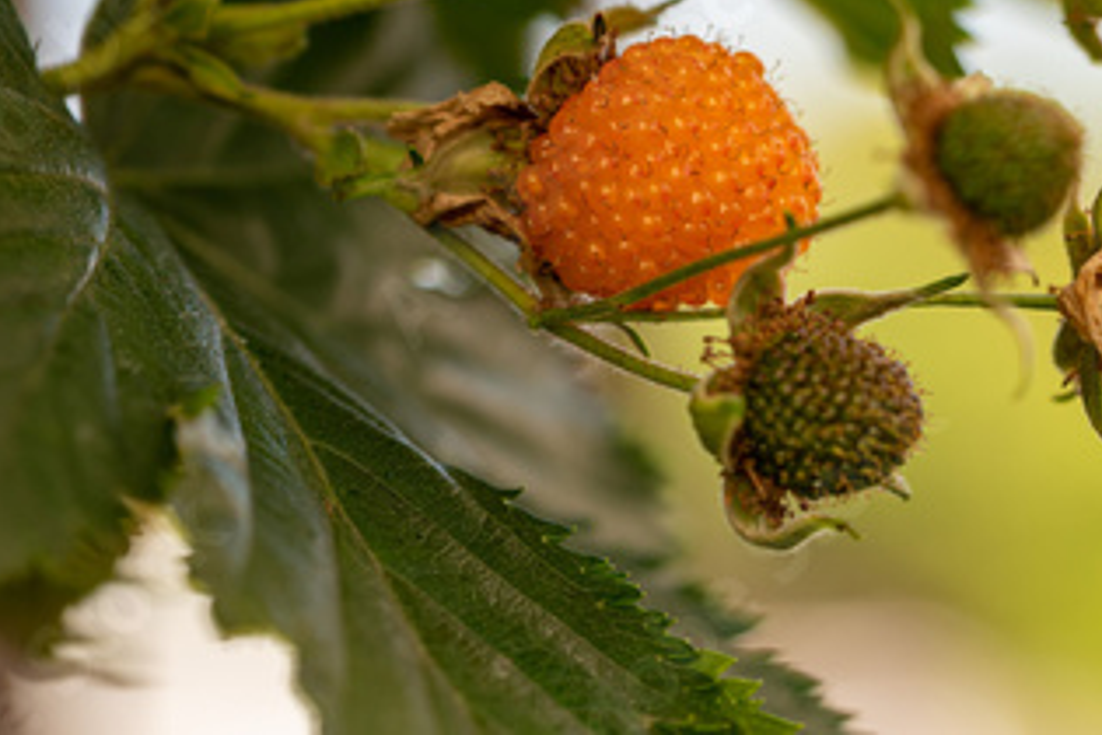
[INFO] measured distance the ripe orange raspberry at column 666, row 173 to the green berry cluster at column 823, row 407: 0.7 inches.
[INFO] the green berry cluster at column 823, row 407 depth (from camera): 5.9 inches.
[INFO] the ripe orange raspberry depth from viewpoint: 6.2 inches.
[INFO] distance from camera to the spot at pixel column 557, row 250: 6.3 inches.
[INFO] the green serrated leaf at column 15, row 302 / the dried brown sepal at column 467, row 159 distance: 1.4 inches.
